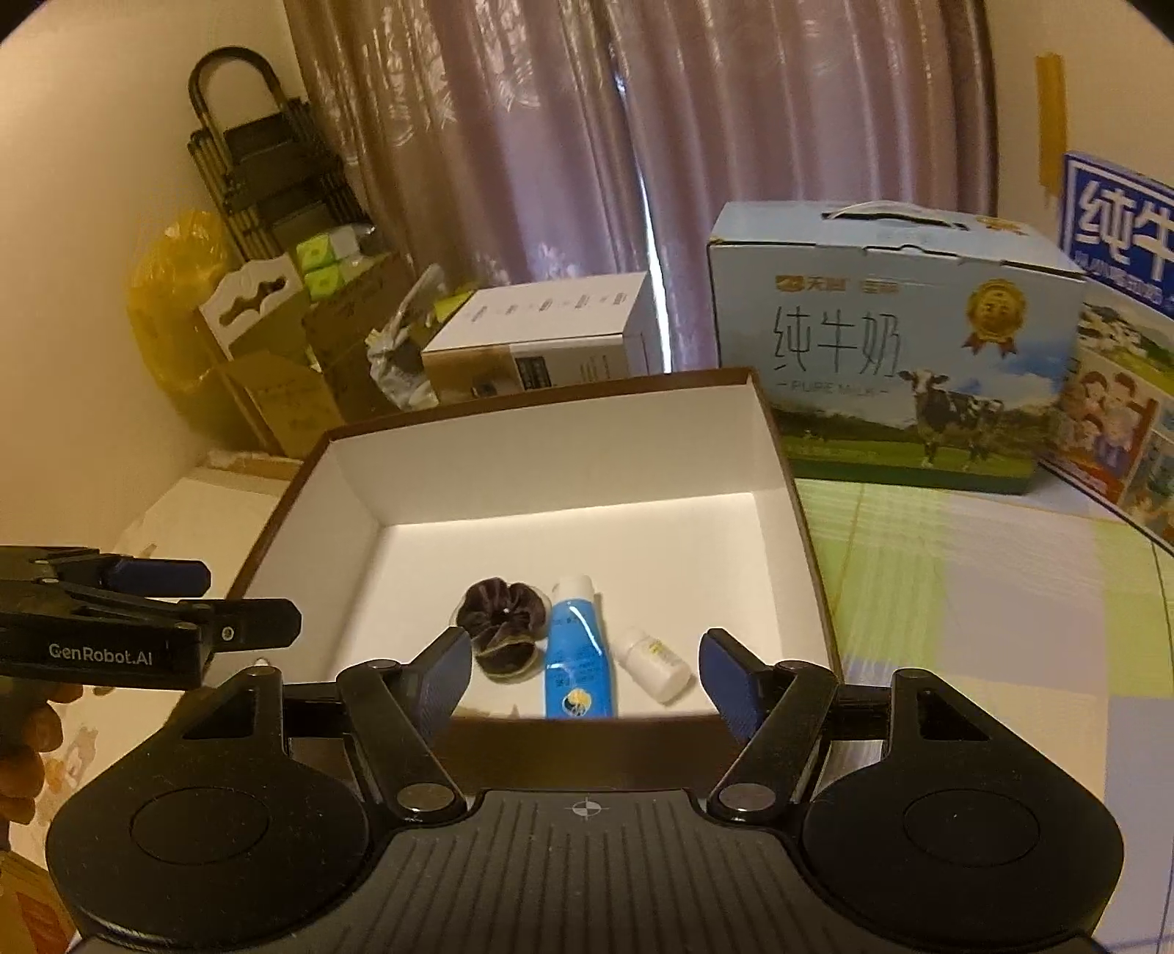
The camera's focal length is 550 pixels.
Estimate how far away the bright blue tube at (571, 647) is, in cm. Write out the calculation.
Real span ≈ 3.7 cm
Endpoints: (546, 648), (604, 646)
Span in the image = √((604 − 546)² + (648 − 646)²) = 58 px
Depth = focal length × real span ÷ span in the image = 550 × 3.7 ÷ 58 = 35.1 cm
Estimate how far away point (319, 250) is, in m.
1.133
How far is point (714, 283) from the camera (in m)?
0.341
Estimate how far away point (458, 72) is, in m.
1.095
